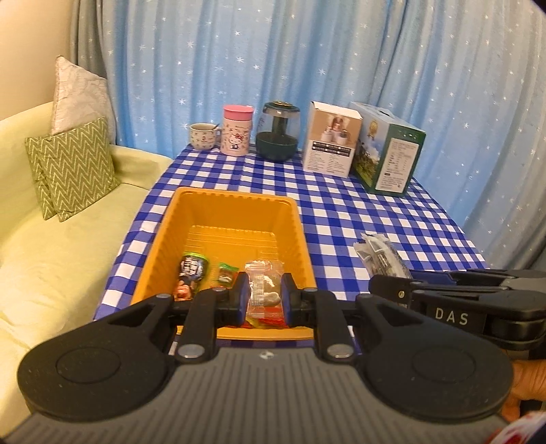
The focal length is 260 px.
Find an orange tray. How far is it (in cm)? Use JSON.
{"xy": [191, 222], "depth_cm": 45.6}
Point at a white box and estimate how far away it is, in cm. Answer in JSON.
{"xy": [333, 138], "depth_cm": 66.1}
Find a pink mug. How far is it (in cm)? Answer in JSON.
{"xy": [238, 130], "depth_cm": 70.4}
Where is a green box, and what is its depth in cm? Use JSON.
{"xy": [387, 150], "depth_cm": 58.8}
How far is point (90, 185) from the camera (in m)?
0.956
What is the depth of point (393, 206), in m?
0.625
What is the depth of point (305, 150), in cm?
72.1
